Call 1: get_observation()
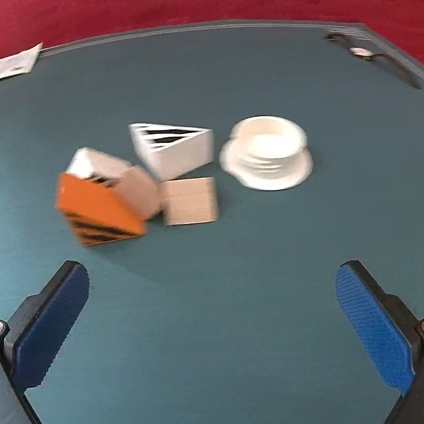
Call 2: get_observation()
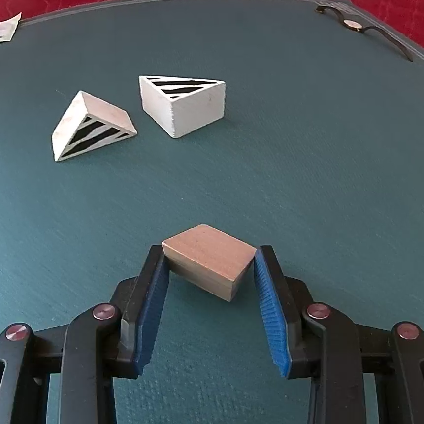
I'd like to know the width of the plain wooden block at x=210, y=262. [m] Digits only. 0.031
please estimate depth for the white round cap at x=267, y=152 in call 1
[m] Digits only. 0.206
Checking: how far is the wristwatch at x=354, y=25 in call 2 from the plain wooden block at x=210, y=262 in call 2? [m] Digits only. 0.433
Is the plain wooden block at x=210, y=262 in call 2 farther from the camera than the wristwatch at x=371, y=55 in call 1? no
